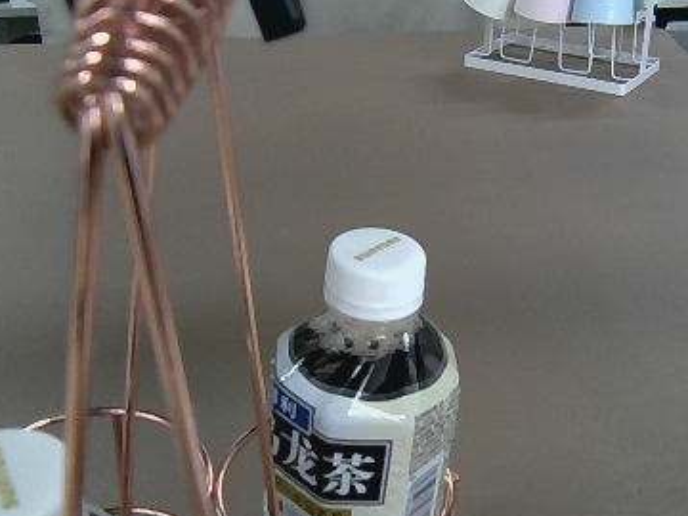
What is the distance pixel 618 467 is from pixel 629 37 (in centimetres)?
84.9

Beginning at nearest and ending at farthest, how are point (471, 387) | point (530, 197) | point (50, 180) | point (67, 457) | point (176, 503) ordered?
point (67, 457) → point (176, 503) → point (471, 387) → point (530, 197) → point (50, 180)

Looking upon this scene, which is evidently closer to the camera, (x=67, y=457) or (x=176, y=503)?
(x=67, y=457)

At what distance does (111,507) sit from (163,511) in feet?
0.10

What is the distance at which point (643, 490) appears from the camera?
1.563ft

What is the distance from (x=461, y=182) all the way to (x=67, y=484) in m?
0.72

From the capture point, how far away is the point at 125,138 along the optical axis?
0.418 ft

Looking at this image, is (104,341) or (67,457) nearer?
(67,457)

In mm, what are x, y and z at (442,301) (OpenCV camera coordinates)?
(74, 33, 665)

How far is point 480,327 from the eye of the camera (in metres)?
0.63

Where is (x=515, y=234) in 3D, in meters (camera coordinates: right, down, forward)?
(0.147, -0.021, 0.754)

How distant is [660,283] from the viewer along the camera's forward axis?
672mm

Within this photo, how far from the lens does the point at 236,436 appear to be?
1.766 ft

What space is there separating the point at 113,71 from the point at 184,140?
0.86 meters

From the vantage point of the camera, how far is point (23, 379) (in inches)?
23.71

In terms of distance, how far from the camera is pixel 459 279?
68.9 centimetres

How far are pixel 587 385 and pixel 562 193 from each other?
0.30m

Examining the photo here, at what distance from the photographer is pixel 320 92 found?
1.10m

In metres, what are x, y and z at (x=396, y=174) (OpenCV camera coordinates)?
(0.052, -0.082, 0.873)

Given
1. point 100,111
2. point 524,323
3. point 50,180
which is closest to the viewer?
point 100,111

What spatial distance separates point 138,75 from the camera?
12.7 cm

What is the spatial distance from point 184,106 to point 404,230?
411mm

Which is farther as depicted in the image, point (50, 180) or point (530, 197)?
point (50, 180)
